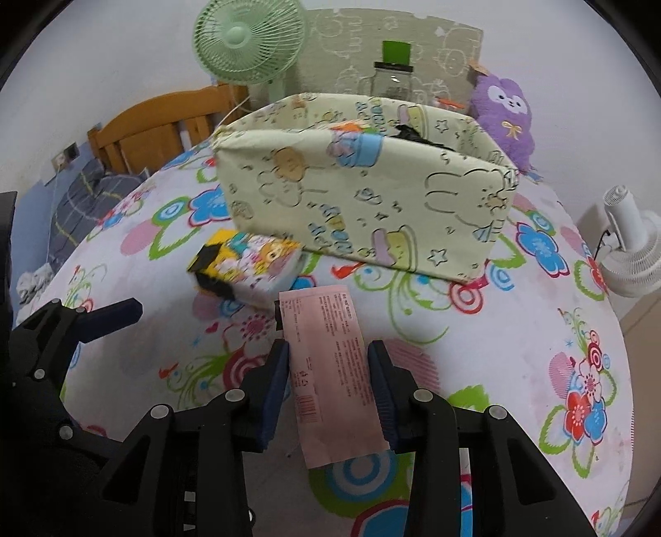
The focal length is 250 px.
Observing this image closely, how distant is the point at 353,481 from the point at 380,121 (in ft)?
0.973

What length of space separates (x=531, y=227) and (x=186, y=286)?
0.367 m

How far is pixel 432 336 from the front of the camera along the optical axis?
5.96 inches

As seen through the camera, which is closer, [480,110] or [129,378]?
[129,378]

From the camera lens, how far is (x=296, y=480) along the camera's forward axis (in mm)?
100

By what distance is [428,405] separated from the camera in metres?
0.069

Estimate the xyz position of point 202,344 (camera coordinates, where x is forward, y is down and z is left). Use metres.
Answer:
(0.150, 0.040, 0.083)

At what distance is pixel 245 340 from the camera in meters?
0.152

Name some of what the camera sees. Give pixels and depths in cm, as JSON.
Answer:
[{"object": "flowered tablecloth", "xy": [517, 372], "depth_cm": 12.9}, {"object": "pink tissue pack", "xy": [331, 372], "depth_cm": 11.2}]

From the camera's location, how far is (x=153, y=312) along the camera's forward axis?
166mm

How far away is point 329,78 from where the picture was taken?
452 millimetres

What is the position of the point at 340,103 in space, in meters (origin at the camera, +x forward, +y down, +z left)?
(0.219, -0.188, -0.013)

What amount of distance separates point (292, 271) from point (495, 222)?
5.26 inches

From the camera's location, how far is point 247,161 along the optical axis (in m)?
0.139

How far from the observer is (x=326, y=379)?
0.360 ft

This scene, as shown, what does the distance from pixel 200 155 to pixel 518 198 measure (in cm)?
51.4

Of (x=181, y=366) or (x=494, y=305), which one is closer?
(x=181, y=366)

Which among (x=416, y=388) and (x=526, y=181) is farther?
(x=526, y=181)
